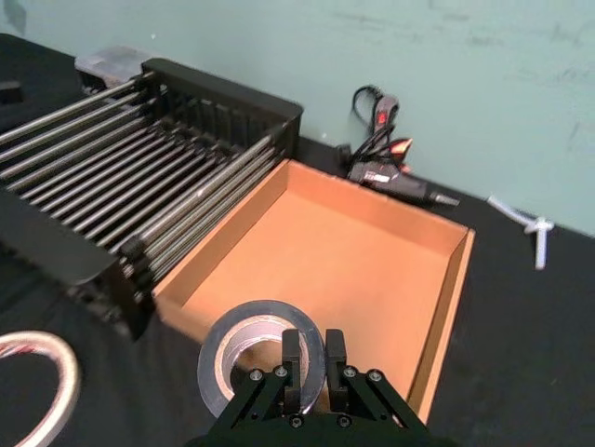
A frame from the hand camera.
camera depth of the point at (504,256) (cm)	37.2
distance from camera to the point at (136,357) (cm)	27.1
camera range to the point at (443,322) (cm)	27.0
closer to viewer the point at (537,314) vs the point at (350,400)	point at (350,400)
